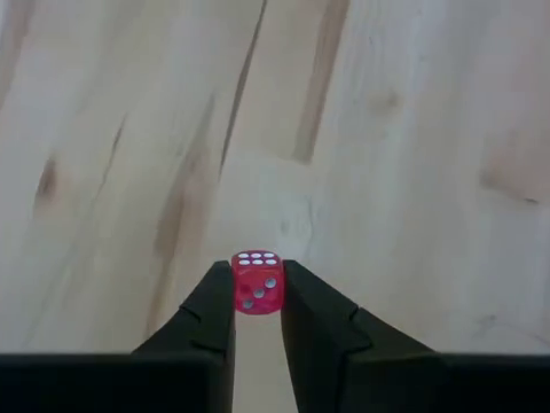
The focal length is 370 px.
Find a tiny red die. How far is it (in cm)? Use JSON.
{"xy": [258, 282], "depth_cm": 9.8}
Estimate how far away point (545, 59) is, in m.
0.201
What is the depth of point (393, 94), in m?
0.196
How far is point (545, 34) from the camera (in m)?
0.202
